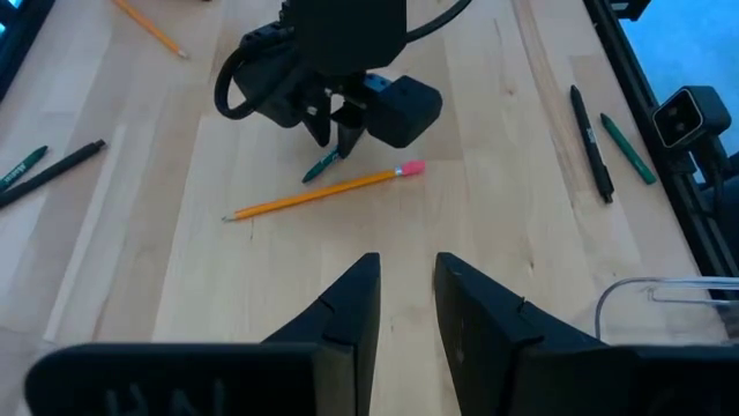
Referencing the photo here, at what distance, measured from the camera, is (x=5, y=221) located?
36.7cm

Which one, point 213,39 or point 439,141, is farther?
point 213,39

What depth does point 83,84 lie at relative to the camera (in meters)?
0.447

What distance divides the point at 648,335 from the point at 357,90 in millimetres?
308

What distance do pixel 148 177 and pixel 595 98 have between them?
0.489 meters

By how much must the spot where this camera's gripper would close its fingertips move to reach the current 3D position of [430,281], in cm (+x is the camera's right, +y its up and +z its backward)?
(4.0, -4.1, -21.7)

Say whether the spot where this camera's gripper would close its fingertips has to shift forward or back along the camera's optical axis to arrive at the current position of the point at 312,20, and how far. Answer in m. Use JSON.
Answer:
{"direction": "forward", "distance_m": 0.111}

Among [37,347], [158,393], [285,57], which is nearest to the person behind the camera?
[158,393]

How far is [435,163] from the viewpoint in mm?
380

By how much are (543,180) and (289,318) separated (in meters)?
0.272

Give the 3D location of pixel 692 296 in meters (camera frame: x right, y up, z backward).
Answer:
(0.271, -0.071, -0.314)

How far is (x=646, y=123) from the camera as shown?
39.1cm

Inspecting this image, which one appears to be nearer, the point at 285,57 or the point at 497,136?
the point at 285,57

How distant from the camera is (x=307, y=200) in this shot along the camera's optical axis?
0.365 metres

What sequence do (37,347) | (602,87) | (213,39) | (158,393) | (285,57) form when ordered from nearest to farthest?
(158,393) → (285,57) → (37,347) → (602,87) → (213,39)

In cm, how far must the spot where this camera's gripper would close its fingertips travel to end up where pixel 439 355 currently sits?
21.7

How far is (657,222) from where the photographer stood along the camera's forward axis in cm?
34.5

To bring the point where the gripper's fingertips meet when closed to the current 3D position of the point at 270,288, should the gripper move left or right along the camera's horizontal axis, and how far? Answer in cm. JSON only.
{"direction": "left", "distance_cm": 10.0}

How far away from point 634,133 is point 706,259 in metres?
0.142

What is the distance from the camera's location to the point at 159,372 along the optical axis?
0.035 metres

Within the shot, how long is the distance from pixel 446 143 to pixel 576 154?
133 millimetres

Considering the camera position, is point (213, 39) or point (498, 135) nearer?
point (498, 135)

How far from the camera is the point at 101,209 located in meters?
0.369

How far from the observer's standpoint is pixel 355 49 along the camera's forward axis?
0.230 m

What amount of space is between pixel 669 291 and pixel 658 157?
140 millimetres

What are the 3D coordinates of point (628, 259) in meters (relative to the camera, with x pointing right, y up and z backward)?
(0.227, -0.042, -0.329)

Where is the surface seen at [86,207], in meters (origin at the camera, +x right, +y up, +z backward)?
(-0.287, 0.005, -0.371)
